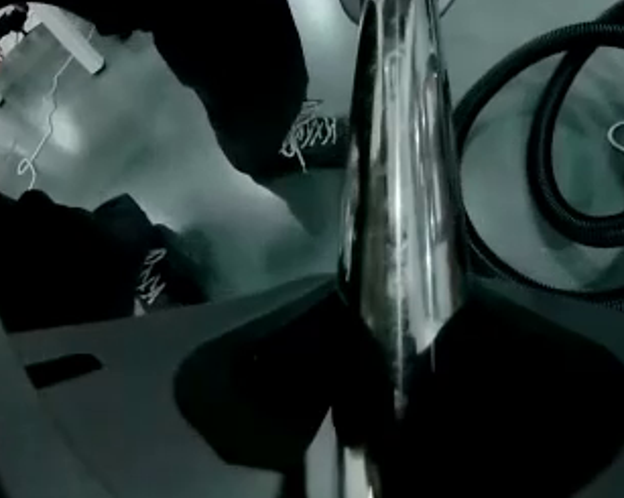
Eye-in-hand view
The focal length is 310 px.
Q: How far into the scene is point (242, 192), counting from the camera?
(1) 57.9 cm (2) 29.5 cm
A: 1
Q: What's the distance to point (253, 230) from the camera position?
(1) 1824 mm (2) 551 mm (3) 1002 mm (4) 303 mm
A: 2
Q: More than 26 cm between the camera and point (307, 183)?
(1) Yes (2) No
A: 1
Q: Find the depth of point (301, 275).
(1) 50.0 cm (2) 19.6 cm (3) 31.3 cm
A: 1
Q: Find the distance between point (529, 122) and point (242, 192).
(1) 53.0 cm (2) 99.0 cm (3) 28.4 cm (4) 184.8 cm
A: 1
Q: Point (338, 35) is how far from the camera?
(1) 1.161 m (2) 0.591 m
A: 2
